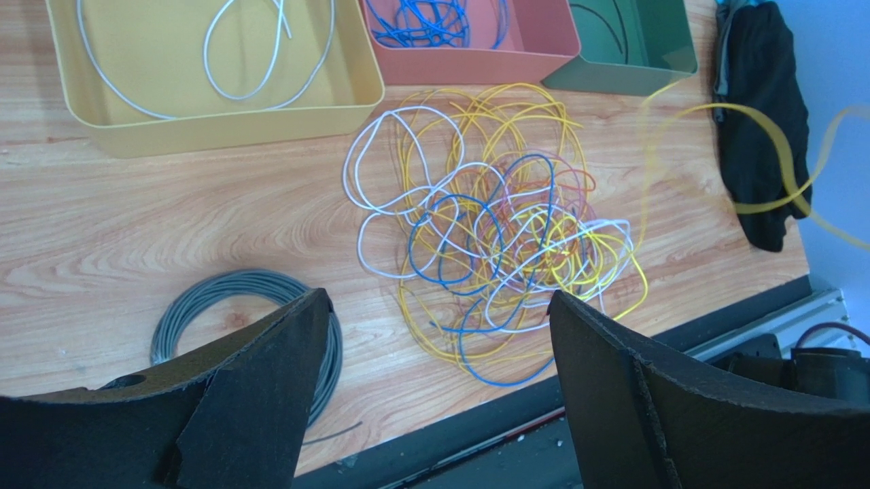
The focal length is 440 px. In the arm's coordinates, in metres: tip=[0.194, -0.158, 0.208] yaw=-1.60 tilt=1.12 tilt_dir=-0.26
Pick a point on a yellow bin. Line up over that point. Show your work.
Yellow bin: at (146, 34)
Going straight down, the gripper lands at: (323, 320)
Offset right in the picture ≈ -0.134 m
Offset up in the picture ≈ 0.192 m
Picture right, in the arm's axes = (cos(yaw), sin(yaw)) = (cos(-1.60), sin(-1.60)) = (-0.029, -1.000)
Picture up, in the arm's axes = (-sin(yaw), cos(yaw)) = (1.000, -0.029)
Move = offset right × picture right + offset up × picture up = -0.134 × (-0.029, -1.000) + 0.192 × (1.000, -0.029) = (0.196, 0.128) m
Target = tip + move = (0.194, -0.158) + (0.196, 0.128) = (0.390, -0.030) m
Distance to move = √(0.196² + 0.128²) = 0.234 m
Lined up already (within 0.02 m)? 0.234 ≥ 0.02, so no
